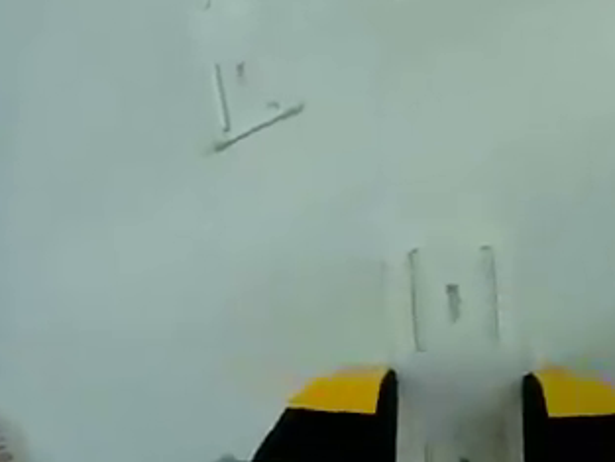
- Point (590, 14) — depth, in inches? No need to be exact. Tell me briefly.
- The depth of point (590, 14) is 4 inches.
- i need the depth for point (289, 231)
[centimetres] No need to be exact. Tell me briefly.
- Looking through the camera, point (289, 231) is about 14 centimetres away.
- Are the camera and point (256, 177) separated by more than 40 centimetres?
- no
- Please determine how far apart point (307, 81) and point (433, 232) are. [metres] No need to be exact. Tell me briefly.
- The estimated distance from point (433, 232) to point (307, 81) is 0.07 metres.
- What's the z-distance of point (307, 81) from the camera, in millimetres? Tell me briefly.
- From where the picture was taken, point (307, 81) is about 146 millimetres away.
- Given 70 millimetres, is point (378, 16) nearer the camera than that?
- no
